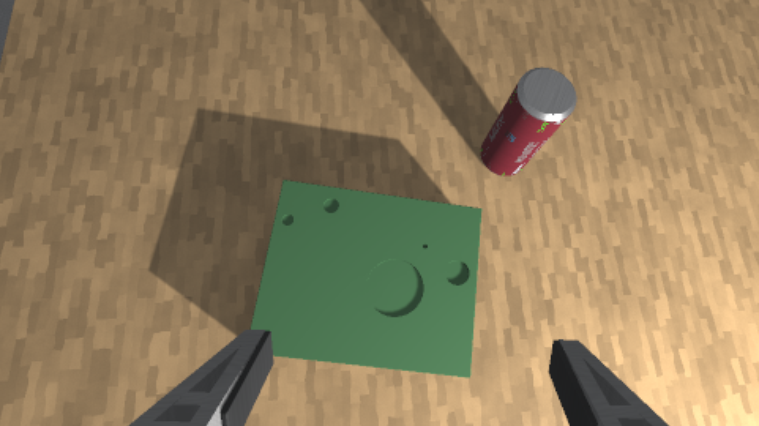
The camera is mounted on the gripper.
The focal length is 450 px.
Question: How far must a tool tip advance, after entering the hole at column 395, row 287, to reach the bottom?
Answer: 0.3cm

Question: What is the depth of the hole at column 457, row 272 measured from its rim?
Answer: 0.4cm

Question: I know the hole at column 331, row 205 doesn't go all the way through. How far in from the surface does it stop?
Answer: 0.4cm

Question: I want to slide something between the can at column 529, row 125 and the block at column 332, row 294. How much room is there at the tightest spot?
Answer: 6.5cm

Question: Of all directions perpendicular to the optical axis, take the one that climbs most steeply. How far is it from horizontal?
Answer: 17 deg

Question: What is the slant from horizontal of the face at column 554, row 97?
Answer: 0 deg

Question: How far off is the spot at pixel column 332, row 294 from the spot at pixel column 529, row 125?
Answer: 22.4cm

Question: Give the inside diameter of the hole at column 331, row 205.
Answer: 1.4cm

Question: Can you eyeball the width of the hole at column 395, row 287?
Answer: 5.0cm

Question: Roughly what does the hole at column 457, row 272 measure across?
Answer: 2.3cm

